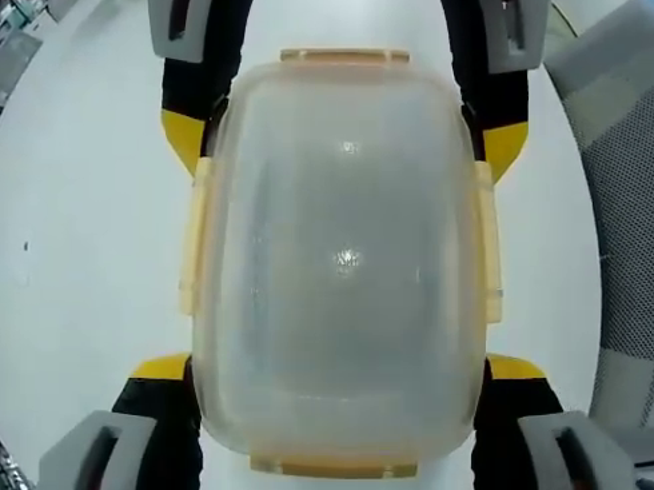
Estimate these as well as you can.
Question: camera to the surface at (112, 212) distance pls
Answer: Depth: 0.186 m.

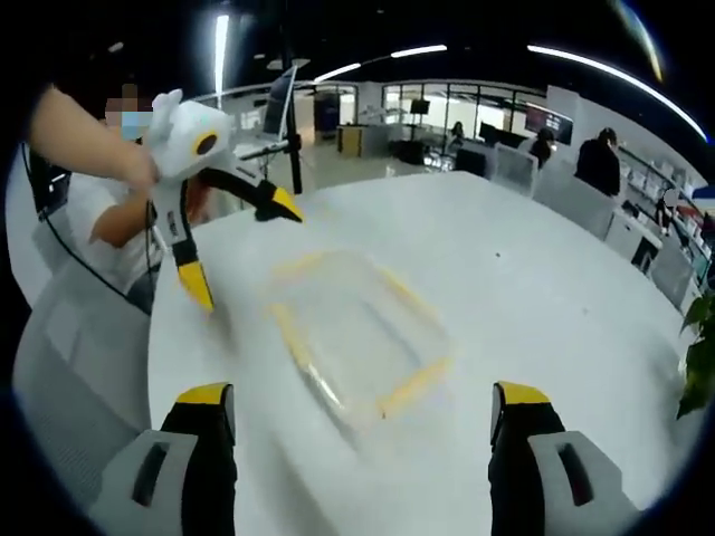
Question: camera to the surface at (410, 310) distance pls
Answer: Depth: 0.296 m.

